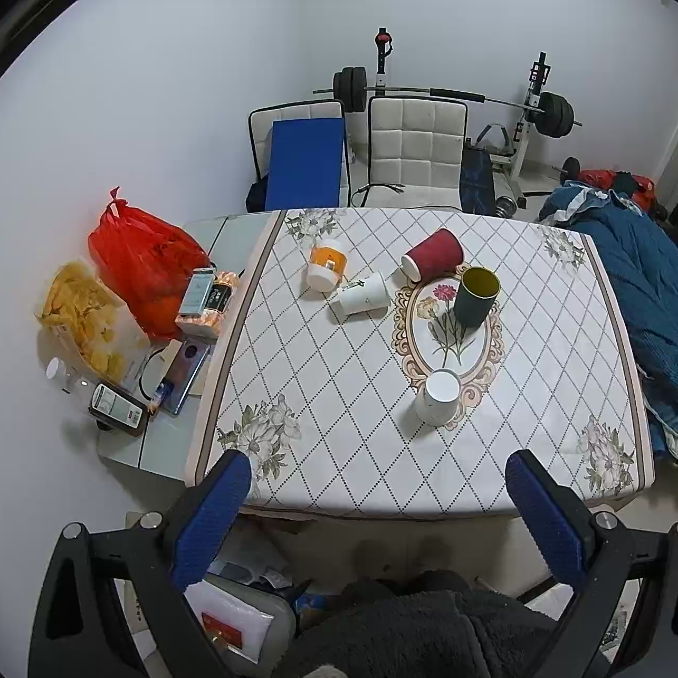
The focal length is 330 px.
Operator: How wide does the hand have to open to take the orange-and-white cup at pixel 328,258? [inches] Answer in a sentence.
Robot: That'd be about 2.7 in.
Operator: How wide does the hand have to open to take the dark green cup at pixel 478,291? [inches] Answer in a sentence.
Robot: That'd be about 2.5 in.
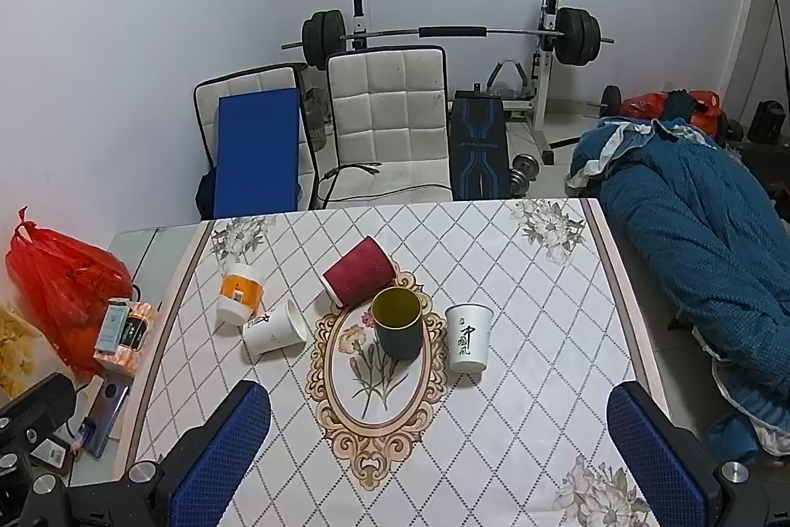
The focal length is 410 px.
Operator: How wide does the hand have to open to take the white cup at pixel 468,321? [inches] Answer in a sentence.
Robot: That'd be about 2.4 in.
